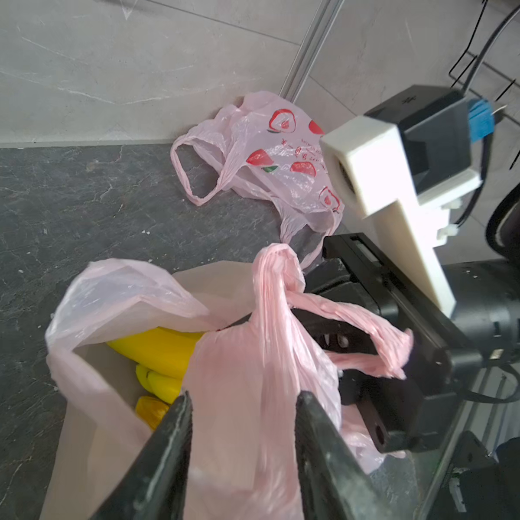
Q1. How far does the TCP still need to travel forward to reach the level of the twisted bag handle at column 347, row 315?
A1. About 33 mm.

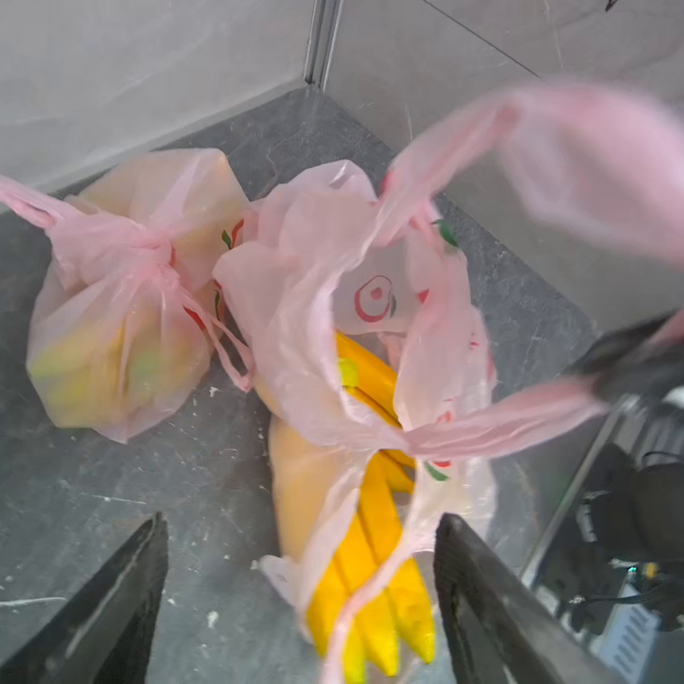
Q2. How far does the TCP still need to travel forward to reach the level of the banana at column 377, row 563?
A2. About 111 mm.

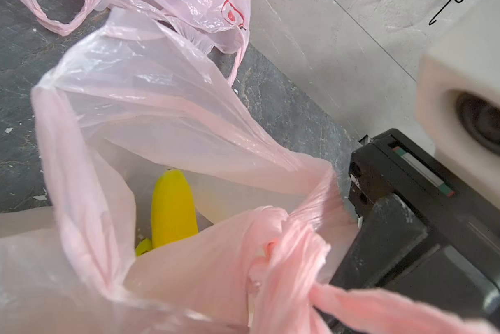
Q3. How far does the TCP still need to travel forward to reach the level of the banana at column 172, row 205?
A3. About 115 mm.

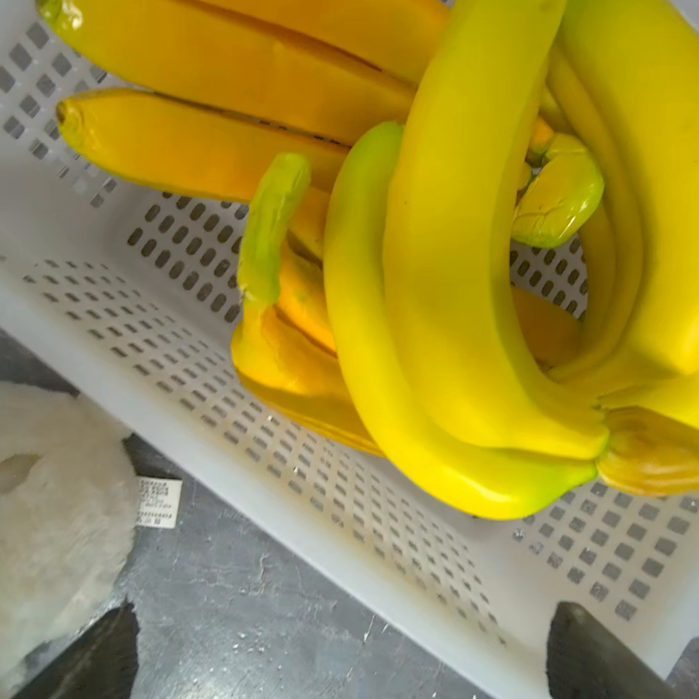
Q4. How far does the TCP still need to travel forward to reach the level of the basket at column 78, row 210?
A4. About 166 mm.

